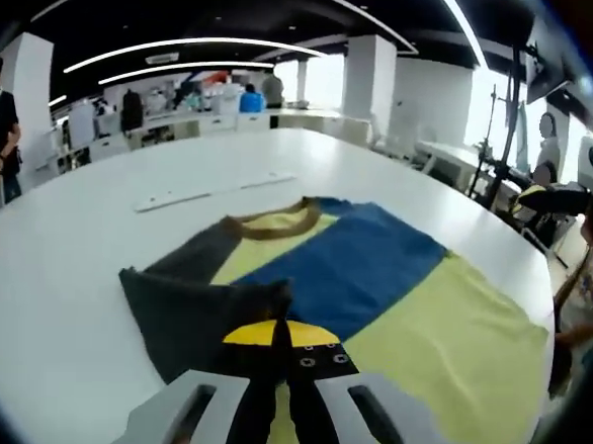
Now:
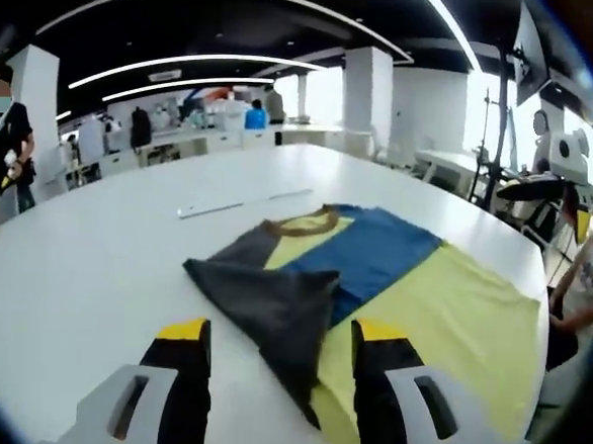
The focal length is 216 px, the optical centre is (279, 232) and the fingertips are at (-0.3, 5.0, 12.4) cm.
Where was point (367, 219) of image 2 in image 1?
[356, 218]
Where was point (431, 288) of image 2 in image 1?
[431, 315]
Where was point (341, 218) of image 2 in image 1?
[323, 216]
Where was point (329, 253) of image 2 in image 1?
[299, 263]
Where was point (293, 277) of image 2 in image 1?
[236, 294]
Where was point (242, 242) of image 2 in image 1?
[192, 246]
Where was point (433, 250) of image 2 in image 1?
[437, 263]
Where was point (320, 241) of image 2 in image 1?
[290, 246]
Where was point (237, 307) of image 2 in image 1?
[160, 338]
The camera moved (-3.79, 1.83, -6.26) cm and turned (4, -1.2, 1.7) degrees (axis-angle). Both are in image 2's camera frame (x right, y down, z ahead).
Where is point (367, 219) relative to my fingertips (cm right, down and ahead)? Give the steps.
Match in image 1: (356, 218)
Lens distortion: small
With the camera's turn undone = (356, 218) rotated by (-4, 1.2, -1.7) degrees = (361, 231)
Parallax in y = 231 - 219 = 12 px
Pixels from centre = 231 - 232 = -1 px
Depth = (focal length * move down - pixels from centre * move ahead) / parallax = (216 * 1.83 - (-1) * (-6.26)) / 12 = (395.28 - 6.26) / 12 = 389.02 / 12 = 32.4 cm
Right of the camera: about 14.1 cm
Down from the camera: about -1.9 cm
Offset = (right, down, depth) - fingertips = (14.1, -1.9, 32.4) - (-0.3, 5.0, 12.4) = (14.4, -6.9, 20.0) cm
Would the fingertips close on that exact spot? no
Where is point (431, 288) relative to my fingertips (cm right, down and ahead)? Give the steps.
Match in image 1: (431, 315)
Lens distortion: too large to triangulate
Estimated depth: about 19.7 cm
Right of the camera: about 17.6 cm
Down from the camera: about 6.6 cm
Offset = (right, down, depth) - fingertips = (17.6, 6.6, 19.7) - (-0.3, 5.0, 12.4) = (17.9, 1.6, 7.3) cm
Would the fingertips close on that exact spot? no
